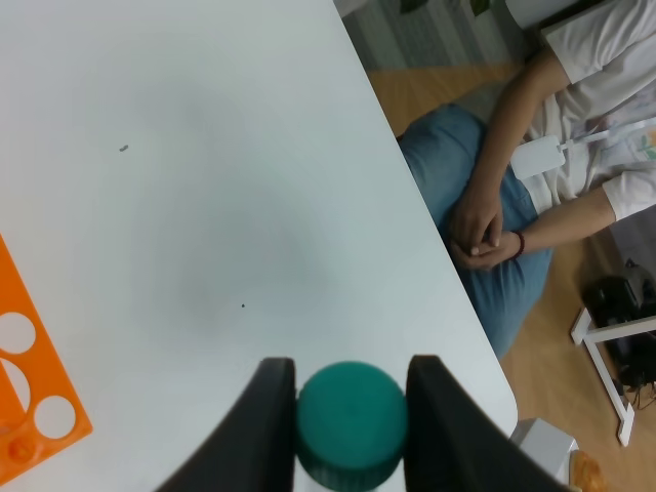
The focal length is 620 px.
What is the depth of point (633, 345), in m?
2.51
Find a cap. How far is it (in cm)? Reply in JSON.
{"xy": [351, 420], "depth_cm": 10.9}
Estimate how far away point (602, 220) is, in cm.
112.3
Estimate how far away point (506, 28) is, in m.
2.31
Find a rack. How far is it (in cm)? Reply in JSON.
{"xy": [31, 411], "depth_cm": 22.5}
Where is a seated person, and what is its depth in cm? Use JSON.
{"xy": [513, 205], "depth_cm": 108.7}
